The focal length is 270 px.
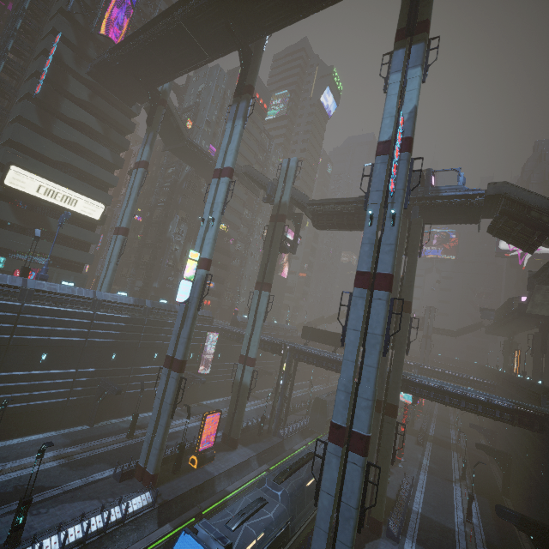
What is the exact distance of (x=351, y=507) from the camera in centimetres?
1435

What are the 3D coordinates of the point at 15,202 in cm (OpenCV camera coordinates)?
(-3083, -864, 3272)

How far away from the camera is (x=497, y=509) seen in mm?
20750

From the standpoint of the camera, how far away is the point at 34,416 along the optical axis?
1013 inches

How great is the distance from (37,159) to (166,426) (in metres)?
35.6

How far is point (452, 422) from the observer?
64250 mm

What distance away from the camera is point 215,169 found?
2686cm

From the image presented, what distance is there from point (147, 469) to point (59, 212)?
33.2 m

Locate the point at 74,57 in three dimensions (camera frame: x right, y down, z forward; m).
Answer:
(-25.56, -27.64, 35.03)

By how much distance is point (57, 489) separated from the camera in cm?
1995

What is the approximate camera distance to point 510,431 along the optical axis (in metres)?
36.6

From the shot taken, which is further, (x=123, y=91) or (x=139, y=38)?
(x=123, y=91)

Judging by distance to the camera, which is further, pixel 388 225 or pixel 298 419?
pixel 298 419

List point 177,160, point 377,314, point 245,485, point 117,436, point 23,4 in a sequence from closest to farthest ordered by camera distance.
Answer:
point 377,314 < point 245,485 < point 117,436 < point 23,4 < point 177,160

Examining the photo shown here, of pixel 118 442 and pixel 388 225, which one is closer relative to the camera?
pixel 388 225

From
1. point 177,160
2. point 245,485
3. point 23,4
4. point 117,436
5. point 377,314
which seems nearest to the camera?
point 377,314

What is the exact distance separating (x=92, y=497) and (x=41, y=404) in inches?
445

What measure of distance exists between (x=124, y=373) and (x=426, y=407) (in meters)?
76.2

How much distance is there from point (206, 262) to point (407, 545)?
1108 inches

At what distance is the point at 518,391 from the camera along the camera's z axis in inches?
1430

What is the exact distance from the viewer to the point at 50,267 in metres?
34.9

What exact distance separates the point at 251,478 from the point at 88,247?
36437mm

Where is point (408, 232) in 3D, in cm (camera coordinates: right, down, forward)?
(1304, -404, 2667)
